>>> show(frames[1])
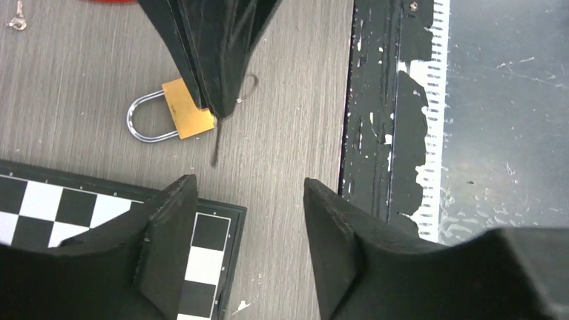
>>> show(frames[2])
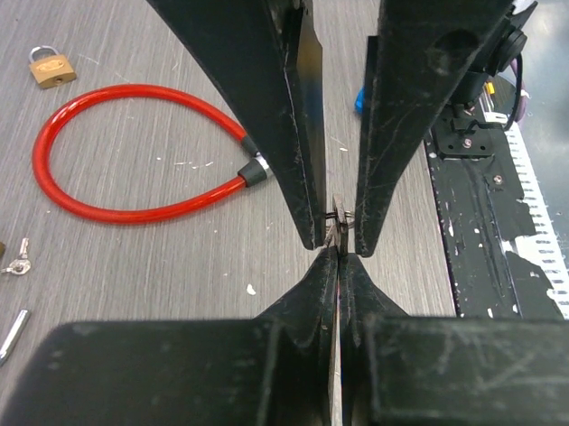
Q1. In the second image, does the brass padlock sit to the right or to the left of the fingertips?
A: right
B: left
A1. B

